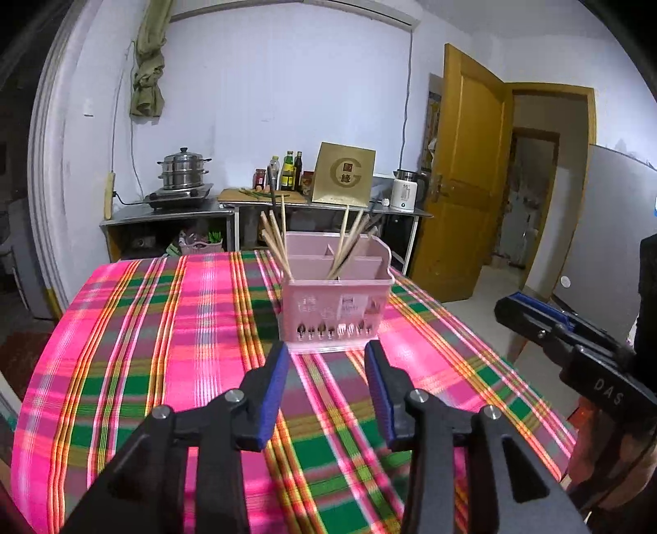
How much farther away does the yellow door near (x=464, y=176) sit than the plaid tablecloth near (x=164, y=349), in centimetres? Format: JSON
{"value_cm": 112.9}
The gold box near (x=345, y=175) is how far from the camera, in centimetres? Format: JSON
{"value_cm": 116.5}
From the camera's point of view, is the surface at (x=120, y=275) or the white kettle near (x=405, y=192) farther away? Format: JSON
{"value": "white kettle near (x=405, y=192)"}
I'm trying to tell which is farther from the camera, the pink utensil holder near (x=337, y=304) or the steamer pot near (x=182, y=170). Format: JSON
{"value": "steamer pot"}
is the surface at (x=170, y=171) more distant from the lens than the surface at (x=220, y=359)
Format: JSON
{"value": true}
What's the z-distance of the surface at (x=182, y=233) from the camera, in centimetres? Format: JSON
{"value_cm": 112.8}
